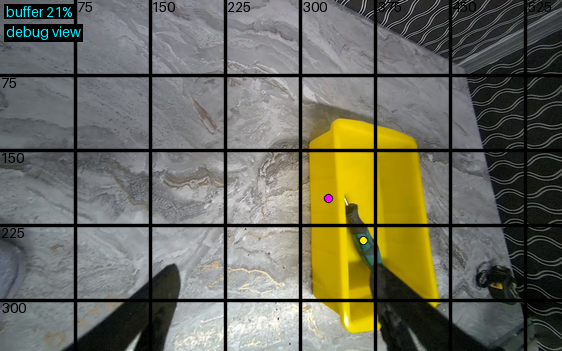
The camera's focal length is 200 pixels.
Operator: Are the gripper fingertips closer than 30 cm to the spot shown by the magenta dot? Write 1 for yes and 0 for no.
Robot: 1
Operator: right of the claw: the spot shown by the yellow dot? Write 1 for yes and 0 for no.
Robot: 1
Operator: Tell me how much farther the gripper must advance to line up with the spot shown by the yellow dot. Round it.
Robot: About 16 cm.
